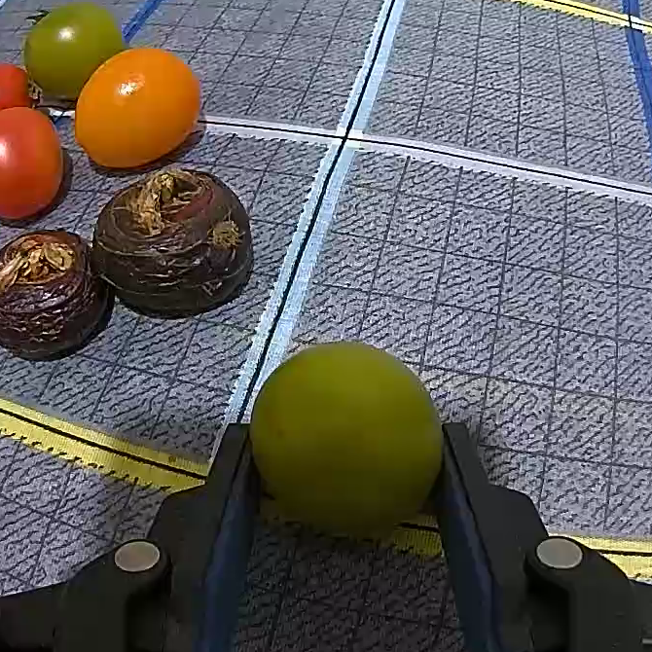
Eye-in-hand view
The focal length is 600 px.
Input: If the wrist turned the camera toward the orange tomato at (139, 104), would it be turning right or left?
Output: left
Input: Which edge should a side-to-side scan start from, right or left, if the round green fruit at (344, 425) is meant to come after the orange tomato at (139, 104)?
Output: left
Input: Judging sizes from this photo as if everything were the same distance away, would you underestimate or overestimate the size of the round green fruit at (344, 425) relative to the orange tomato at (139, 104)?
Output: overestimate
